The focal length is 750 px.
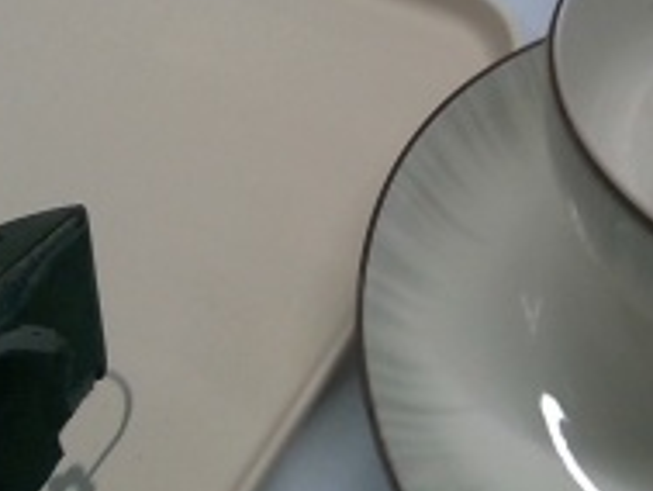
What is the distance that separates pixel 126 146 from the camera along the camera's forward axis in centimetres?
24.3

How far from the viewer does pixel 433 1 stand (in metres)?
0.251

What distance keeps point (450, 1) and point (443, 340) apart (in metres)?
0.125

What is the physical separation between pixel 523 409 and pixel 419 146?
0.069 metres

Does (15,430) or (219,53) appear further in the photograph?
(219,53)

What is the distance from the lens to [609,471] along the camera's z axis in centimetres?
16.6

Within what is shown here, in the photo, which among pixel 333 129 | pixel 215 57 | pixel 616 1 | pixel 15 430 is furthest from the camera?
pixel 215 57

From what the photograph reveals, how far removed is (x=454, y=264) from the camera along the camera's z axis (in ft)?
0.628

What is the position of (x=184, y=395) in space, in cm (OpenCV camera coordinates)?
(-3.5, 3.7, 19.7)

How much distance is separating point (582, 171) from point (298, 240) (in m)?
0.101

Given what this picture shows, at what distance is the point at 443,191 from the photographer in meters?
0.193

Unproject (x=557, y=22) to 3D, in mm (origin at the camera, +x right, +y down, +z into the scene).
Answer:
(48, -46, 147)

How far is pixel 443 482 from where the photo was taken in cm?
16.0

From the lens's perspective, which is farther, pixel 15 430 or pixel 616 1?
pixel 616 1

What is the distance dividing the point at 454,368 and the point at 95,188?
0.409 feet

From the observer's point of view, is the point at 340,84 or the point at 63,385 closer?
the point at 63,385

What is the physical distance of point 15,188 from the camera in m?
0.241

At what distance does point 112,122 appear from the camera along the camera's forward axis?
0.249 m

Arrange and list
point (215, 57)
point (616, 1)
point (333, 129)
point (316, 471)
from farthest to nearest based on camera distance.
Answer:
point (215, 57) → point (333, 129) → point (316, 471) → point (616, 1)

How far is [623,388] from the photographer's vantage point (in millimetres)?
174

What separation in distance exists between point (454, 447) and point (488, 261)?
50 millimetres

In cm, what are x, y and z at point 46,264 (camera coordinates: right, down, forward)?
(-2.8, 0.2, 8.0)

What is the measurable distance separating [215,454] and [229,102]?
11.3 centimetres
